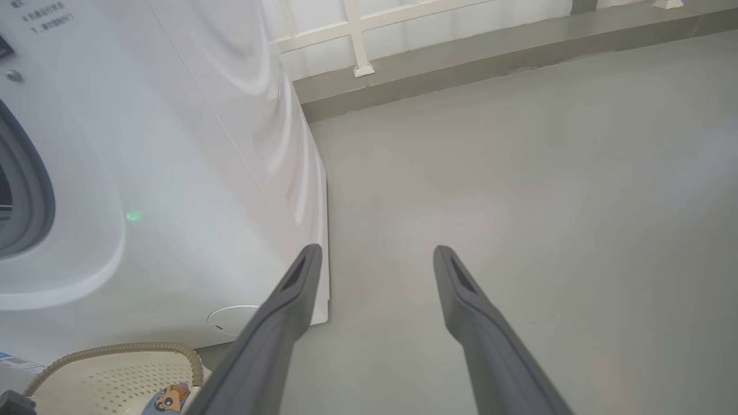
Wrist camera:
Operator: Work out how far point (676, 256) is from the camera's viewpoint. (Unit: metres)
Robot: 0.450
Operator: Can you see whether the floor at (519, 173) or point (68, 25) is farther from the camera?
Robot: floor at (519, 173)
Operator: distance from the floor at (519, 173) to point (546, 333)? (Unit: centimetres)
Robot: 38.5
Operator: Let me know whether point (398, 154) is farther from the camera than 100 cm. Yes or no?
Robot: No.
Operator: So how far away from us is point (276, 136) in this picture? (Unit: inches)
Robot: 16.6
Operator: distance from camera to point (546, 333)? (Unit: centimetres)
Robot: 41.9
